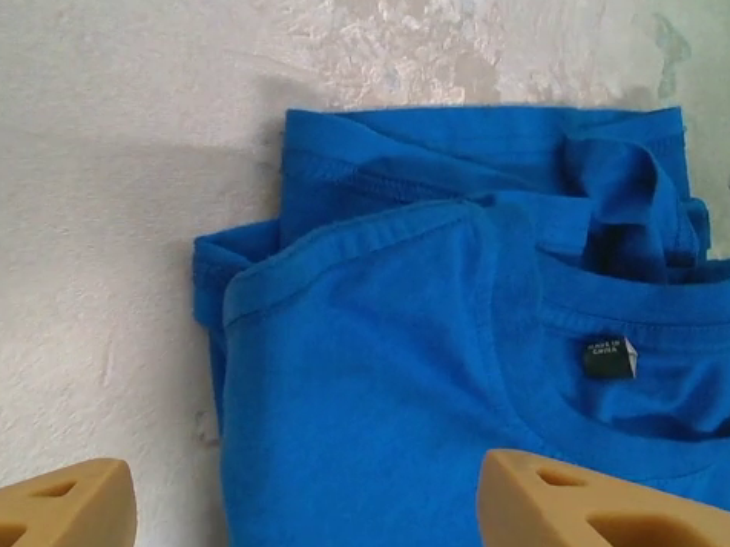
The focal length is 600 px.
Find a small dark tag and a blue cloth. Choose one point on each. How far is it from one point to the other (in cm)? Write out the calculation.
Small dark tag: at (606, 357), depth ≈ 21.0 cm
Blue cloth: at (402, 325), depth ≈ 15.5 cm
Gap in the image plane ≈ 8.4 cm
Depth gap = 21.0 − 15.5 = 5.5 cm
Total distance = √(gap in the image plane² + depth gap²) = √(8.4² + 5.5²) = 10.0 cm
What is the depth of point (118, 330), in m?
0.15
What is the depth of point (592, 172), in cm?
22.0
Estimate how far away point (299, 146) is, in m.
0.17
